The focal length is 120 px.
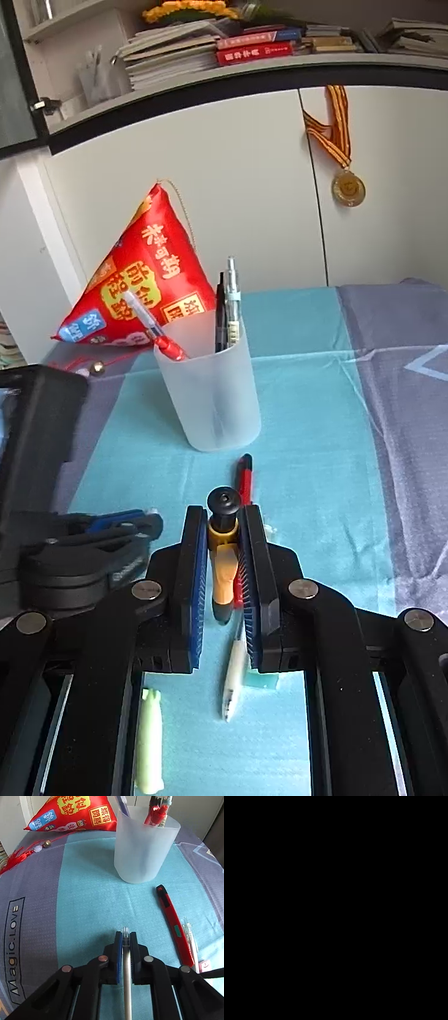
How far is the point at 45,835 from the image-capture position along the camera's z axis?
0.235 m

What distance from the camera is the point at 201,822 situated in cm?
43.2

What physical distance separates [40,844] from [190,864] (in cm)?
34.3

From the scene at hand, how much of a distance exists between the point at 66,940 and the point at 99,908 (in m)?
0.058

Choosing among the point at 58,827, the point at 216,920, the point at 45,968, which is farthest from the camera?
the point at 58,827

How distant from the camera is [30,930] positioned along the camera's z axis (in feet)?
0.435

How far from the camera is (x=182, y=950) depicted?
4.79 inches

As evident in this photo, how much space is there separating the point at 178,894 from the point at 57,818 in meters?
0.263

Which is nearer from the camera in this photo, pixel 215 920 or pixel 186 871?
pixel 215 920

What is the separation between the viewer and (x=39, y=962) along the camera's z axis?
0.381 ft

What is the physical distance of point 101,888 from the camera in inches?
6.49

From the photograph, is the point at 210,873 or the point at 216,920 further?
the point at 210,873

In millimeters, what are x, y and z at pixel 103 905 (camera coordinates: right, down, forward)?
(-12, -3, 153)

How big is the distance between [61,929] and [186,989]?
0.139m

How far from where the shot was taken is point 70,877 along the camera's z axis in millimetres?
172

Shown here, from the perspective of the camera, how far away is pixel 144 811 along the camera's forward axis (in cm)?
11.6

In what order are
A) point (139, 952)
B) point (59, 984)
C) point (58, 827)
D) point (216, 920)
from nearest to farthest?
point (59, 984)
point (139, 952)
point (216, 920)
point (58, 827)

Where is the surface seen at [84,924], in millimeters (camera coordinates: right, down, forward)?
(-33, 20, 141)

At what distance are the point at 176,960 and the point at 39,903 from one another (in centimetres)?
19.9

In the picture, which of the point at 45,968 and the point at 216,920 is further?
the point at 216,920

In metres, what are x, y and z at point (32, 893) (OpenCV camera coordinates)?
(-0.129, -0.023, 0.158)

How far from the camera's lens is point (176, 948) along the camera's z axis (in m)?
0.128

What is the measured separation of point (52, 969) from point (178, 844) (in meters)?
0.342
